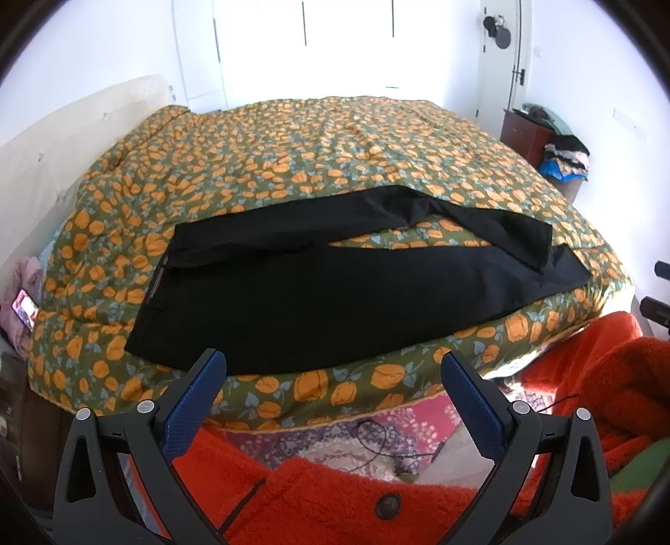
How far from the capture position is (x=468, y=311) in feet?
1.154

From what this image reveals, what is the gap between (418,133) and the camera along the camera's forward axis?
2.979 ft

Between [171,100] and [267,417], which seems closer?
[267,417]

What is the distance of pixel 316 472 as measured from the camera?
199 mm

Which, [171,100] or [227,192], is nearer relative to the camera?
[227,192]

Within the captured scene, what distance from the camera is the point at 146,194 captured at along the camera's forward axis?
2.229 ft

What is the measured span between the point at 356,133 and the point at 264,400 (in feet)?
3.184

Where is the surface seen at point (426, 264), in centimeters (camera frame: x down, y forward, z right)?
(-2.3, 42.4, 16.3)

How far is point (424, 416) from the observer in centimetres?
66.7

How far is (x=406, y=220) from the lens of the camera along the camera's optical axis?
52.1 cm

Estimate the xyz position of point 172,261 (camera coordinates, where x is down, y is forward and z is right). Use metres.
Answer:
(-0.033, 0.462, -0.330)

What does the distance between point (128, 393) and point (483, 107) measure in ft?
12.246

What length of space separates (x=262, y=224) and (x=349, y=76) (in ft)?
7.066

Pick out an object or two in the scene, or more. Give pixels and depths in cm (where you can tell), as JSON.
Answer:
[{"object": "black fabric pants", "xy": [292, 289], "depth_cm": 40.6}, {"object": "tall white wardrobe doors", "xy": [309, 46]}]

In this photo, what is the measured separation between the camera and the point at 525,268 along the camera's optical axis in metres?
0.400

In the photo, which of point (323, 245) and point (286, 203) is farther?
point (286, 203)

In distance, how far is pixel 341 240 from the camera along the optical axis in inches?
19.32

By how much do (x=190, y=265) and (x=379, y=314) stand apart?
1.177 feet
